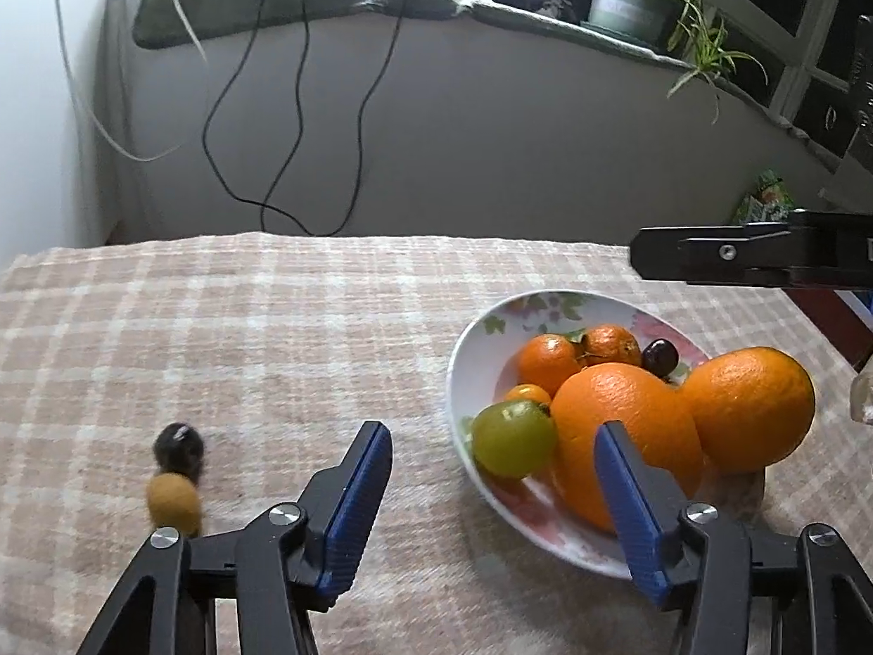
[request] What's the distance to the white flowered plate from the camera position in mm? A rough figure will do.
[reply] Close to 215 millimetres.
[request] the green round fruit near [511, 435] broader than 70 millimetres
[reply] No.
[request] Estimate the distance that separates the small dark fruit near [179, 448] and the white flowered plate near [484, 369]. Give it in mm. A rough figure will do.
[reply] About 152 millimetres, straight-line.
